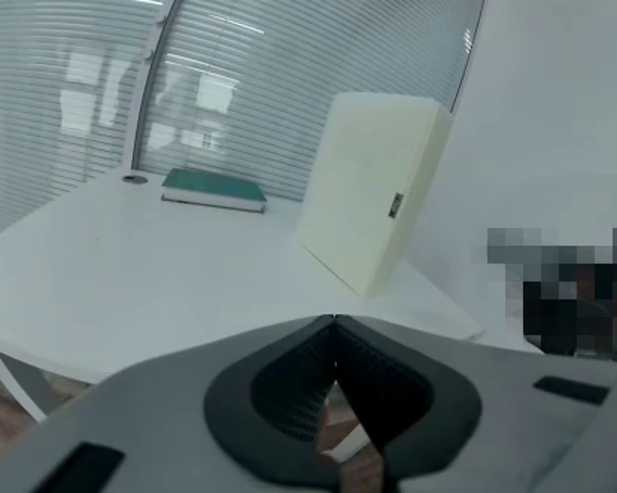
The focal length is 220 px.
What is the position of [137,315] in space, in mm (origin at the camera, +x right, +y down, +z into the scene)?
(-200, 86, 238)

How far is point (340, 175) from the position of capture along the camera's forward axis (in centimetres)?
39.4

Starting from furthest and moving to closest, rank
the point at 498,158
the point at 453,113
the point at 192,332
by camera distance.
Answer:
the point at 453,113
the point at 498,158
the point at 192,332

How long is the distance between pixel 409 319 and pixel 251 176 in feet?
2.007

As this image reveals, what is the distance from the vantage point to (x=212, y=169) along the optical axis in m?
0.667

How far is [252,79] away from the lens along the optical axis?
55.0 cm

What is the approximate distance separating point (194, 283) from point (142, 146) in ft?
1.844

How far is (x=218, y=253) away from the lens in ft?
1.284

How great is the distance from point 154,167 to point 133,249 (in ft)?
1.445

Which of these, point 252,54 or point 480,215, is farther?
point 480,215

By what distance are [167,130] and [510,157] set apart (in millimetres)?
1219

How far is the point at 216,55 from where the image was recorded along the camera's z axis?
0.491 meters

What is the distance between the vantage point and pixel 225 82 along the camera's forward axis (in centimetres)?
54.0

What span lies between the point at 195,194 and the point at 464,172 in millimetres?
983

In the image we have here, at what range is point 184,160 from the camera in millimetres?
632

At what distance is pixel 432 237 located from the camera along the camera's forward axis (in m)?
0.948

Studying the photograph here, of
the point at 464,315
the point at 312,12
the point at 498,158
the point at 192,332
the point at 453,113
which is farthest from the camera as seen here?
the point at 453,113

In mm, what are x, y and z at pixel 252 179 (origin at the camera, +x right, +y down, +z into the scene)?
(-188, -216, 714)

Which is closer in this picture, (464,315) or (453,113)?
(464,315)

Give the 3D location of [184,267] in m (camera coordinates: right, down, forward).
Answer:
(-0.190, 0.036, 0.333)

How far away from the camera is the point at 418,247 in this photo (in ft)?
3.319

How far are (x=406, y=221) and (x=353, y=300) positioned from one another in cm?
16.0

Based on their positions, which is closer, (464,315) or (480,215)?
(464,315)
